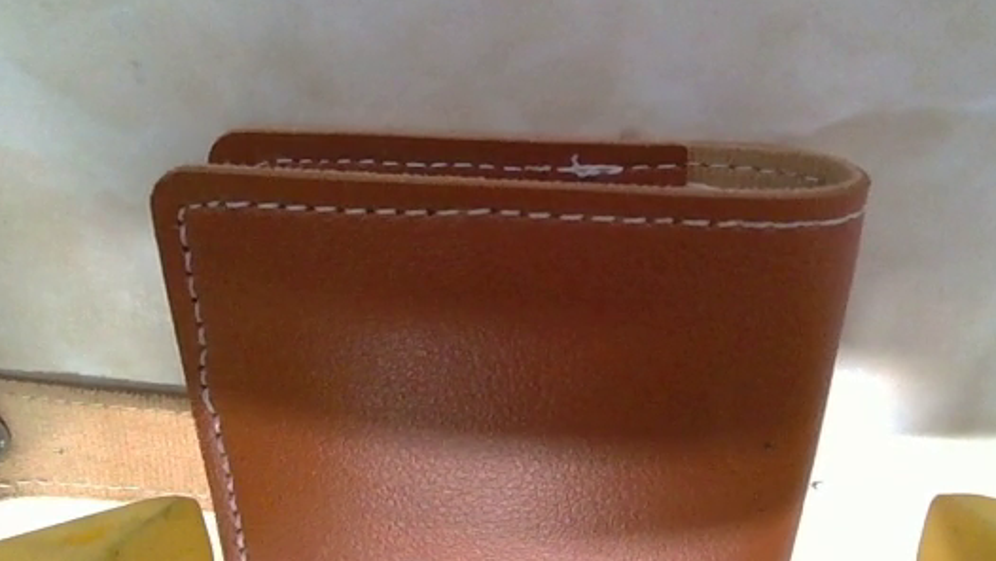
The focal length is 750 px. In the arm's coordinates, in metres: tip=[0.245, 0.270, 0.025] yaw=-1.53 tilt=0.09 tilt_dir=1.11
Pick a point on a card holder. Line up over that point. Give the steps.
Card holder: pixel (523, 395)
Going straight down, the gripper lands at: (565, 532)
Error right in the image ≈ -0.004 m
Error up in the image ≈ 0.023 m
Image right, in the arm's axes = (cos(yaw), sin(yaw)) = (cos(-1.53), sin(-1.53)) = (0.041, -0.999)
Image up, in the arm's axes = (-sin(yaw), cos(yaw)) = (0.999, 0.041)
Move = error right * image right + error up * image up = -0.004 * (0.041, -0.999) + 0.023 * (0.999, 0.041) = (0.023, 0.005) m
Target = tip + move = (0.245, 0.270) + (0.023, 0.005) = (0.268, 0.275) m
Distance to move = sqrt(0.023^2 + 0.005^2) = 0.024 m
Lined up to begin with (within 0.02 m)? 0.024 >= 0.02, so no
